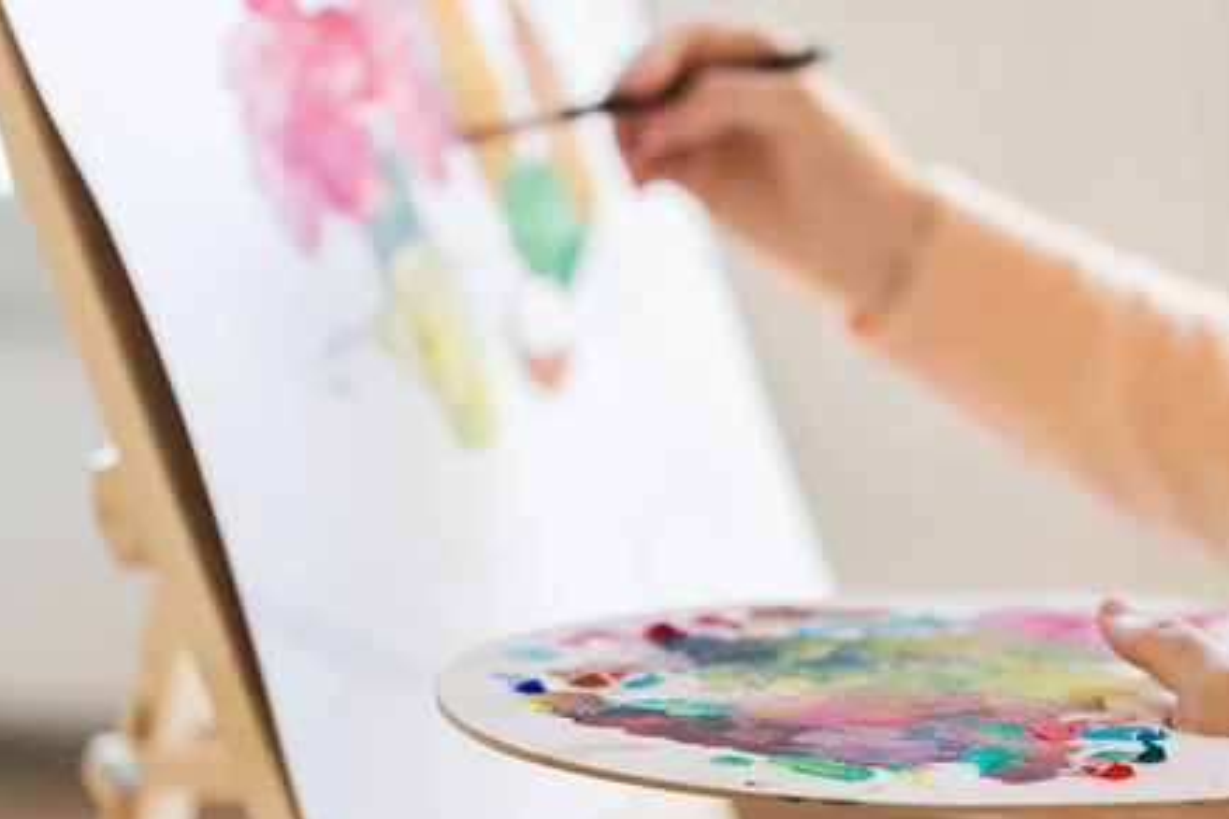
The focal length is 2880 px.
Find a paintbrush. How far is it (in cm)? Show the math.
Position in the image: (643, 99)
Endpoints: (461, 138), (823, 51)
Apparent size = sqrt((823 - 461)^2 + (138 - 51)^2) = 372 px
True size: about 16.0 cm
Distance = focal length * true size / apparent size = 2880 * 16.0 / 372 = 123.9 cm
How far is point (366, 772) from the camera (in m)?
1.04
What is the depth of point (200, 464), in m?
0.98
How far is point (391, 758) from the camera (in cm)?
105.4
